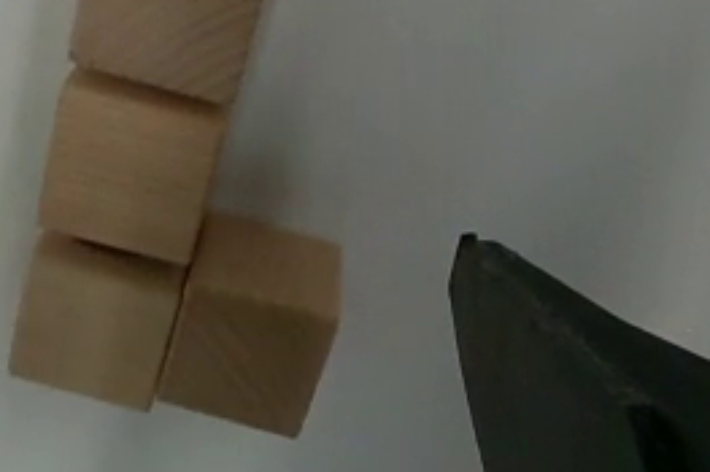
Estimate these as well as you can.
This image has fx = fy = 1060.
<question>Suppose the image is a map with north at the bottom. Is the small tan wood block at pixel [98, 314] north of the plain tan wood block at pixel [133, 152]? Answer in JSON.</question>
<answer>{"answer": "yes"}</answer>
<question>If arms enter from the left and right edges of the photo and the nearer arm always does the grasp, should the right arm take the plain tan wood block at pixel [133, 152]? Answer in JSON.</question>
<answer>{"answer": "no"}</answer>
